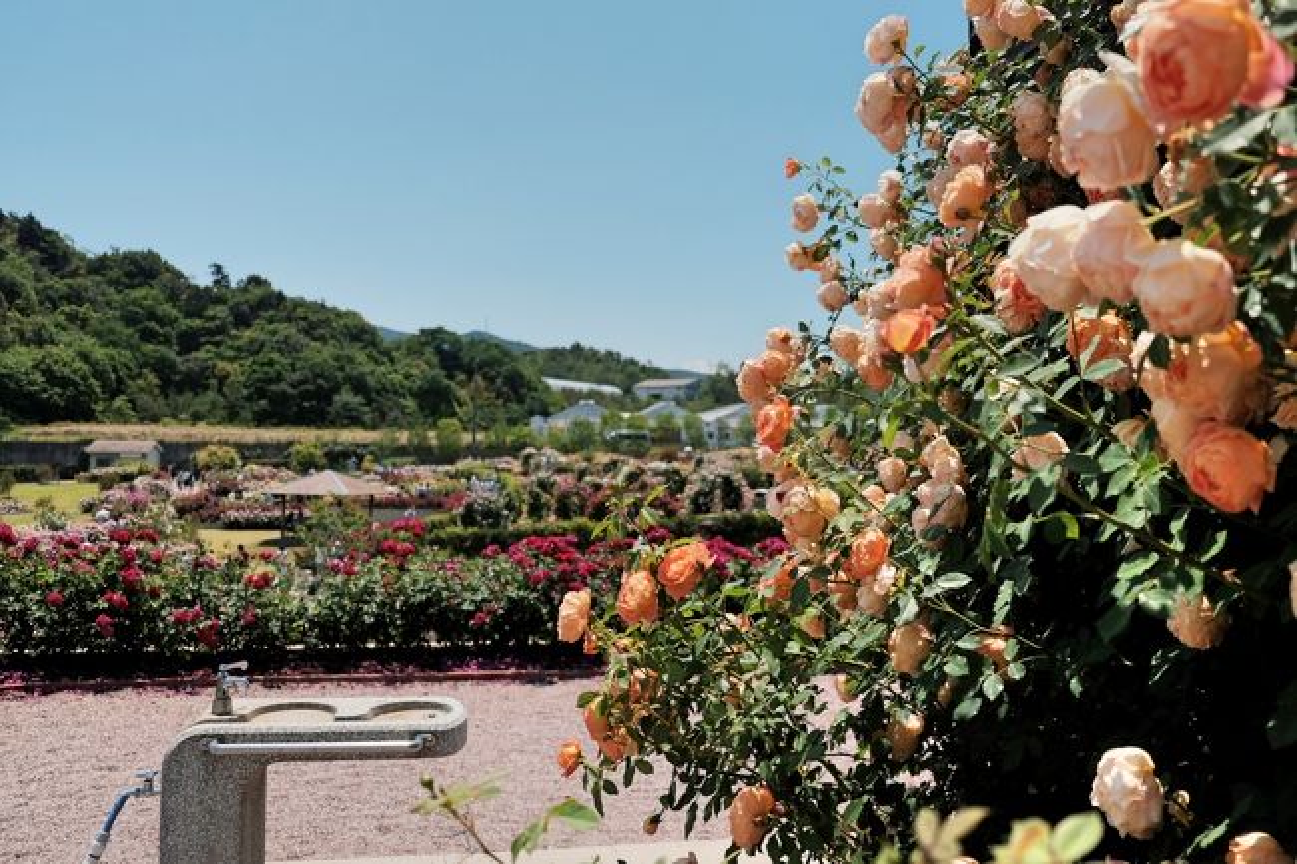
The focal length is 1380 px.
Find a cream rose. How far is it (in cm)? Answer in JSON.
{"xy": [1106, 130], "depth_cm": 95.3}
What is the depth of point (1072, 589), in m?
1.045
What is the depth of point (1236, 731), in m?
1.013
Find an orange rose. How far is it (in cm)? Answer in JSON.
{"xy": [1228, 467], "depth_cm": 96.0}
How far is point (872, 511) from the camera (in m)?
1.070
